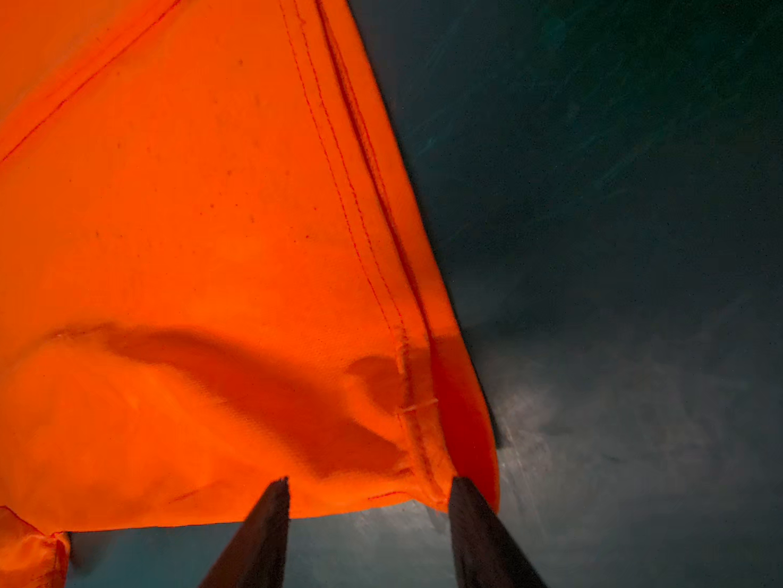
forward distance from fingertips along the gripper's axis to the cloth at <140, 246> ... 124 millimeters
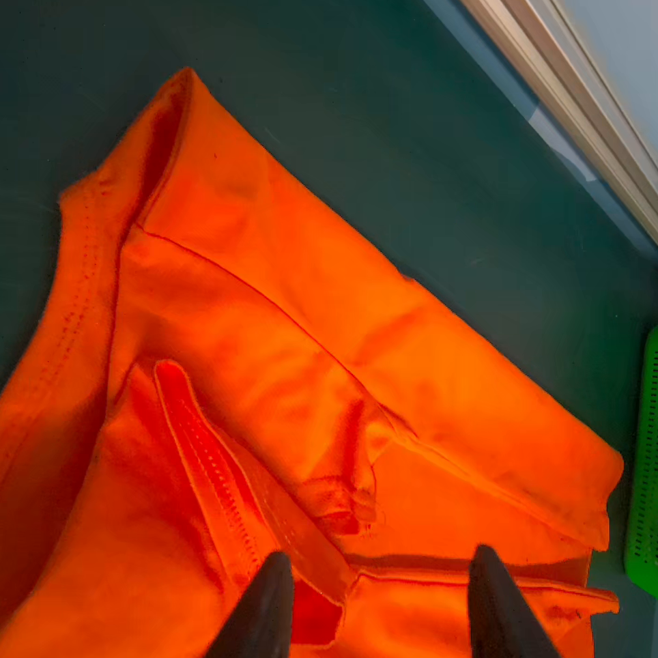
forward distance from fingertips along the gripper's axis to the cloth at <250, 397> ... 120 millimeters
